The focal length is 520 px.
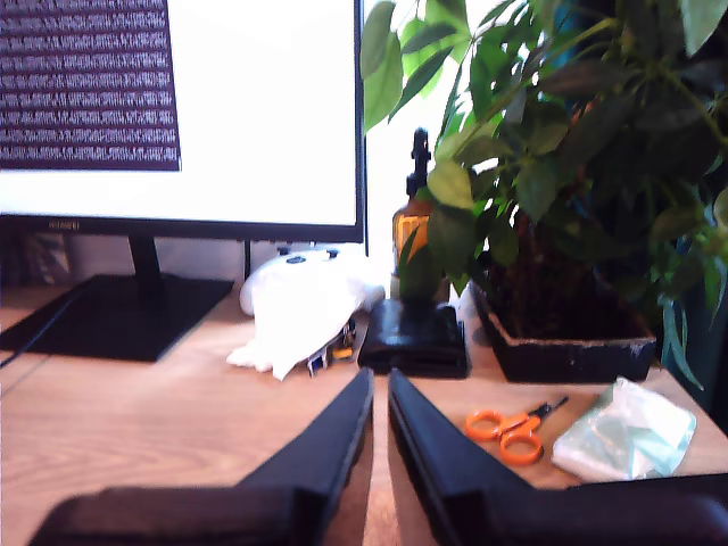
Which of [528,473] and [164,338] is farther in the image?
[164,338]

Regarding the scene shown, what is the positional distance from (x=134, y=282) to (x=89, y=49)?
0.293m

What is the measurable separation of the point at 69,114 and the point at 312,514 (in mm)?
489

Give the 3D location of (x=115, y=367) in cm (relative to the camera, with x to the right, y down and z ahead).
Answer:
(-22.9, 8.6, 46.7)

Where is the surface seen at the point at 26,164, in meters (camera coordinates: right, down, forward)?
(-0.310, -0.098, 0.468)

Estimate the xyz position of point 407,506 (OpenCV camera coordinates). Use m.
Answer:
(0.007, 0.044, 0.098)

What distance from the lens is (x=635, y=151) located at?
36.0 centimetres

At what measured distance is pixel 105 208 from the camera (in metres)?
0.468

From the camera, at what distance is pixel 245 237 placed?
0.454m

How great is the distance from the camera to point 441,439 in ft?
0.304

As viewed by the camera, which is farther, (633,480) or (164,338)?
(164,338)

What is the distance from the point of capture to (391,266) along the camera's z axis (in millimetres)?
553

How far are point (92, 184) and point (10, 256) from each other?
0.903 feet

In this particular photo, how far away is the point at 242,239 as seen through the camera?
0.455 m

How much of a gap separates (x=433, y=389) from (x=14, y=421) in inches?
12.84

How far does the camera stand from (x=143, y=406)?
1.349 feet

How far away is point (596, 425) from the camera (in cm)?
33.4

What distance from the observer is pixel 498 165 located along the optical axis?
38.7 cm

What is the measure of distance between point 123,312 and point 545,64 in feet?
1.565

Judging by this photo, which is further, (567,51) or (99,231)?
(99,231)

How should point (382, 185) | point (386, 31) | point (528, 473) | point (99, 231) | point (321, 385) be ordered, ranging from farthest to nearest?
point (382, 185) > point (99, 231) > point (321, 385) > point (386, 31) > point (528, 473)

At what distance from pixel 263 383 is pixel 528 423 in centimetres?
21.5

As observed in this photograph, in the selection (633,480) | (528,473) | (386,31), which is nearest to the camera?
(633,480)
